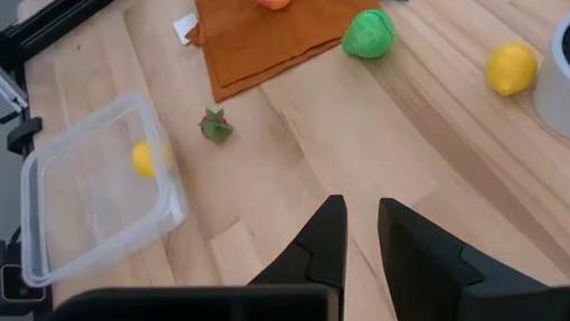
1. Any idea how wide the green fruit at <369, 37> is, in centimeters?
4.8 centimeters
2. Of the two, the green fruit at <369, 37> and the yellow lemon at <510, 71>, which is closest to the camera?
the yellow lemon
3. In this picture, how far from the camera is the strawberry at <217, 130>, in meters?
0.415 meters
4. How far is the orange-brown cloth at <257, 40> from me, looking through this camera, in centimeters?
47.6 centimeters
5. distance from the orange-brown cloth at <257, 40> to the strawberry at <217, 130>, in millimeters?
140 millimeters
